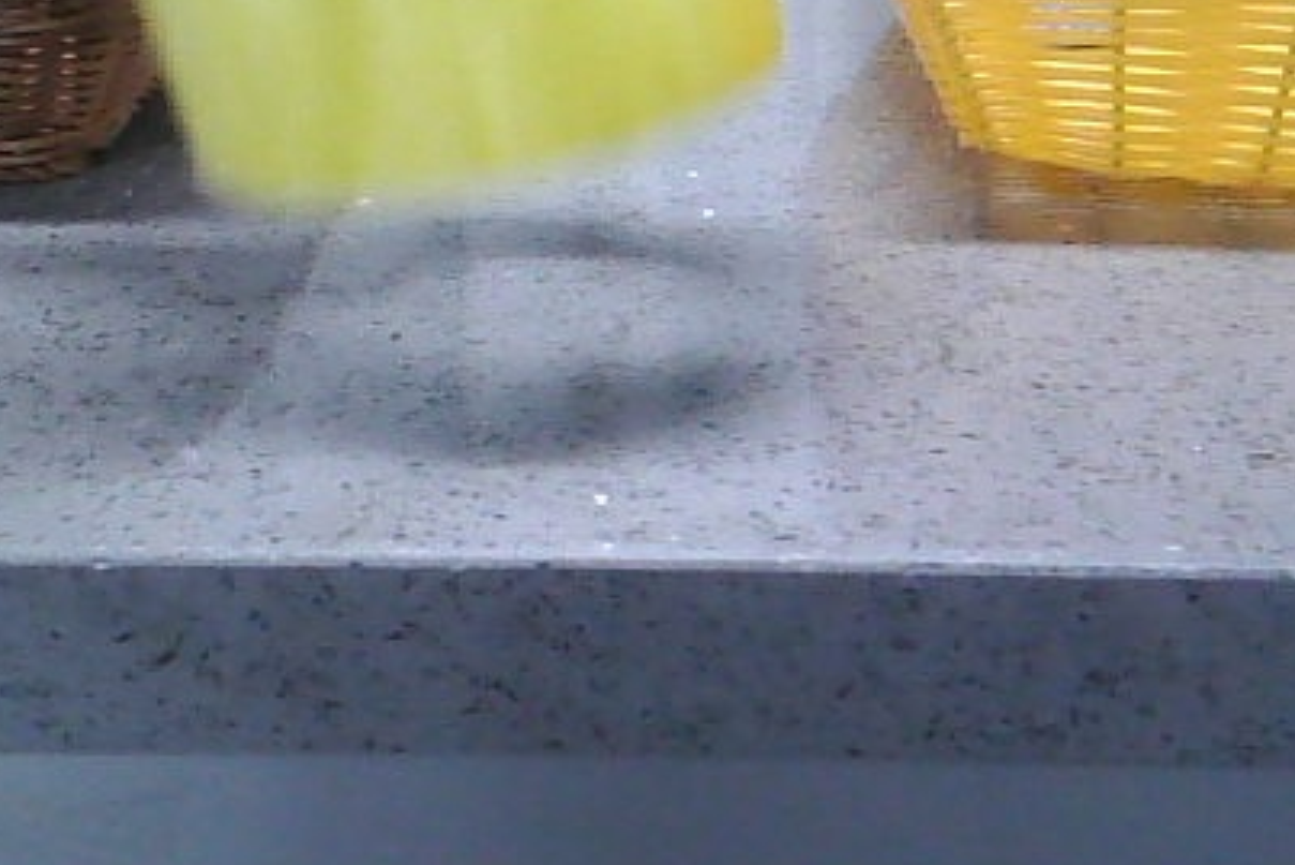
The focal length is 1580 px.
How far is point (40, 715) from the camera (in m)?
0.27
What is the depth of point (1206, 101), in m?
0.36
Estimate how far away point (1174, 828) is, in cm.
29.5
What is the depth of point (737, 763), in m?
0.29
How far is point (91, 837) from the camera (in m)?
0.30
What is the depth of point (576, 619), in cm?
25.5
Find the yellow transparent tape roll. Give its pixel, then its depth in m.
(393, 33), 0.232 m
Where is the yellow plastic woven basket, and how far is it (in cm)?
(1174, 49), 34.7 cm
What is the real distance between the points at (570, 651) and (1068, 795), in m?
0.10
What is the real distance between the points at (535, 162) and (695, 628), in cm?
7.9
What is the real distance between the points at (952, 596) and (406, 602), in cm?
8.7
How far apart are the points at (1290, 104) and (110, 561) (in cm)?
26.5
